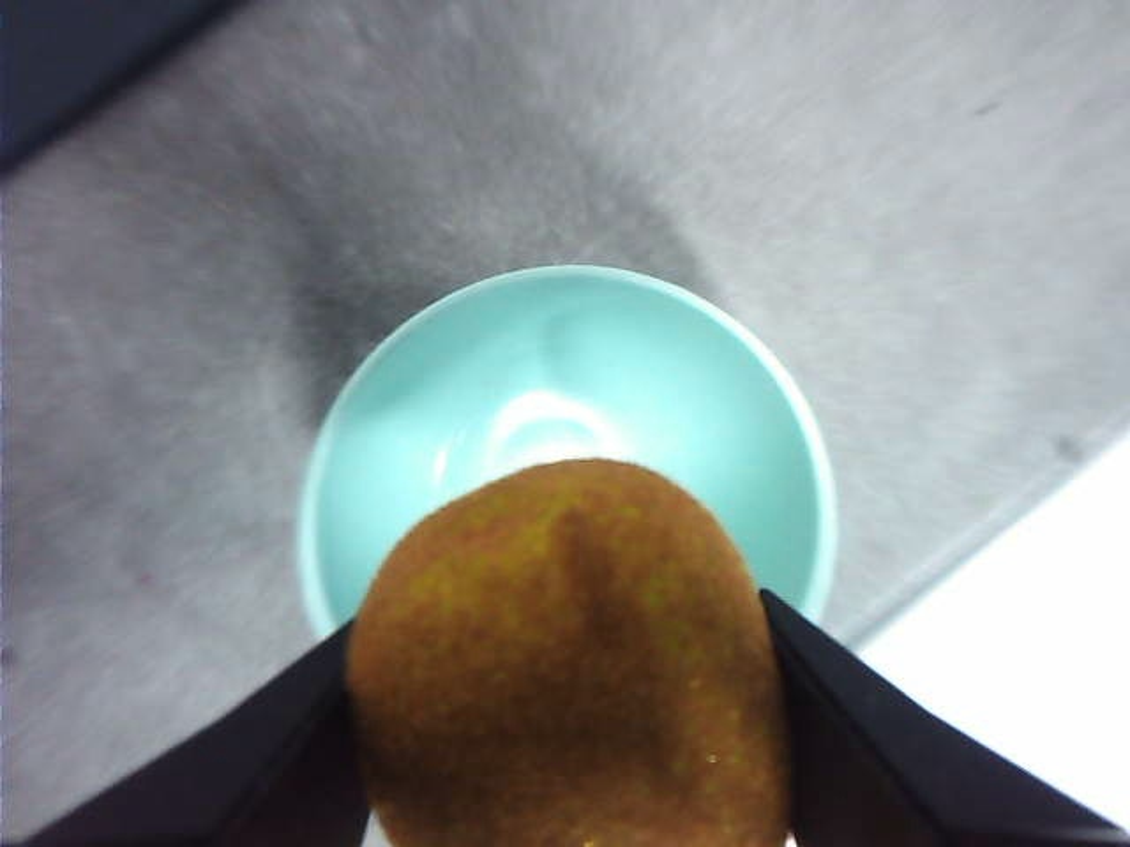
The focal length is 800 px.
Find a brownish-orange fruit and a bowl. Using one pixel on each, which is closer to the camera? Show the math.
Brownish-orange fruit: at (562, 669), depth ≈ 8.1 cm
Bowl: at (535, 366), depth ≈ 22.1 cm
Compare the depths: 8.1 < 22.1
Answer: brownish-orange fruit
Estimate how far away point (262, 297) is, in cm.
22.3
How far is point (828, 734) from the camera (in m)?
0.09
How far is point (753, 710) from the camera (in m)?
0.09
